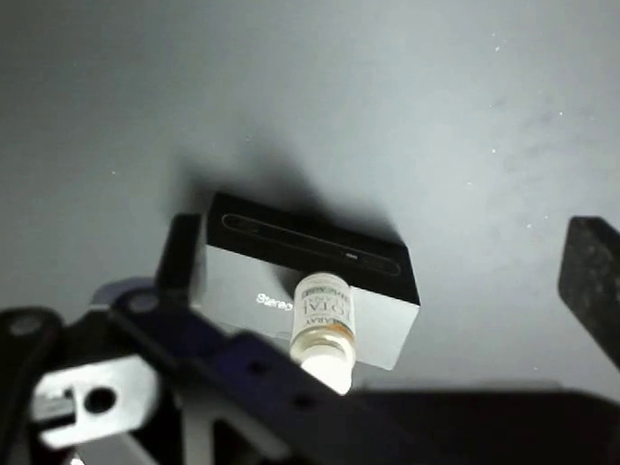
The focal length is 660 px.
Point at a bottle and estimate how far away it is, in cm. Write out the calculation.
Position in the image: (324, 315)
Opposite edges: (291, 330), (356, 336)
Apparent size = sqrt((356 - 291)^2 + (336 - 330)^2) = 65 px
Physical size ≈ 4.9 cm
Distance = focal length * physical size / apparent size = 660 * 4.9 / 65 = 49.8 cm
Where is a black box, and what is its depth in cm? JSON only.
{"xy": [310, 243], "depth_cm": 61.6}
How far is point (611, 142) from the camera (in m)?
0.608
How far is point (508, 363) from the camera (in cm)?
71.2
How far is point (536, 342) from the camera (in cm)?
69.9
